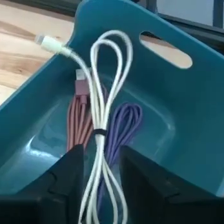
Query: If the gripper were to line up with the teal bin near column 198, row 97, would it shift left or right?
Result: right
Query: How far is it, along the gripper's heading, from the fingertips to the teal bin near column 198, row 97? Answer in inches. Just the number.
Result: 2.5
